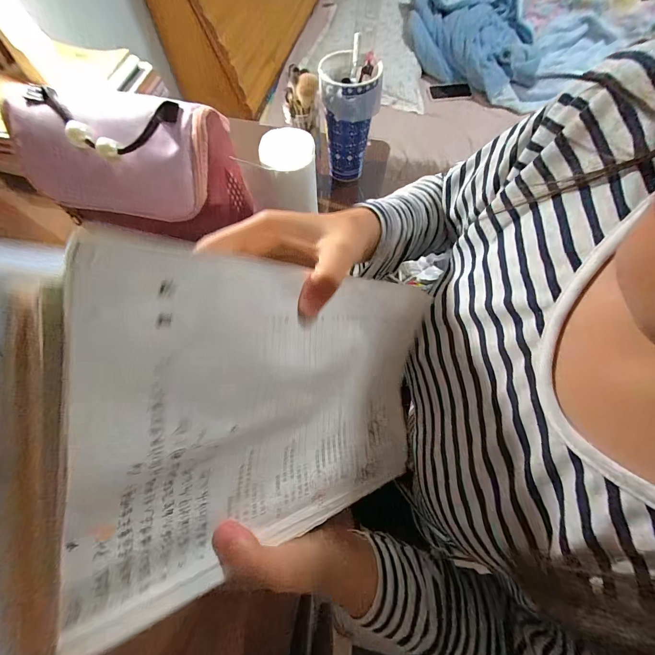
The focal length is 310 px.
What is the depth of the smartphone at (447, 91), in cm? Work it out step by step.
Opposite edges: (429, 92), (470, 90)
Physical span across the line of sight ≈ 15.8 cm
Span in the image = √((470 - 429)² + (92 - 90)²) = 41 px
Distance = focal length × physical span / span in the image = 310 × 15.8 / 41 = 119.5 cm
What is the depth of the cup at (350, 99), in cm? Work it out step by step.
Opposite edges: (356, 32), (356, 180)
Physical span across the line of sight ≈ 23.8 cm
Span in the image = 180 - 32 = 148 px
Distance = focal length × physical span / span in the image = 310 × 23.8 / 148 = 49.9 cm
